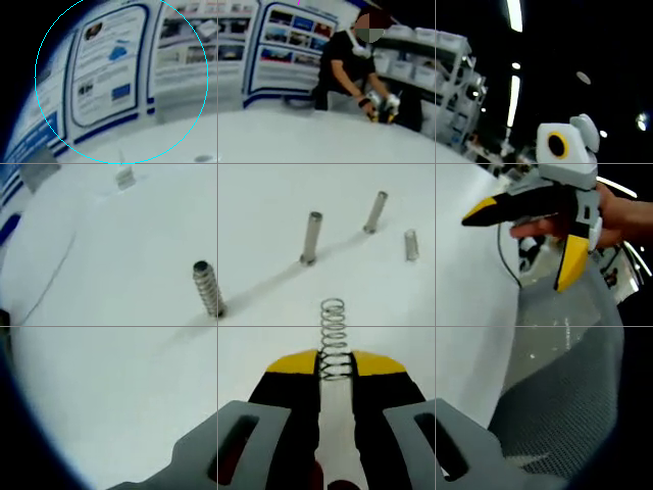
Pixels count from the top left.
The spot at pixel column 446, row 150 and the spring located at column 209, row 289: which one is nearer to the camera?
The spring located at column 209, row 289.
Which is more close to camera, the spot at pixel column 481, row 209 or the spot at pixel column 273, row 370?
The spot at pixel column 273, row 370.
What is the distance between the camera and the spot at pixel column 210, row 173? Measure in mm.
324 millimeters.
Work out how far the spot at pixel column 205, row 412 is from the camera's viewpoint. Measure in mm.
100 millimeters.
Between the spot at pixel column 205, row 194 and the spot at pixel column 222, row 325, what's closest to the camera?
The spot at pixel column 222, row 325.
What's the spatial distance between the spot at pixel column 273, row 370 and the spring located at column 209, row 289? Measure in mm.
81 millimeters.
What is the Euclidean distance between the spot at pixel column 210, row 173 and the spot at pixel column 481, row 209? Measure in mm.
406 millimeters.
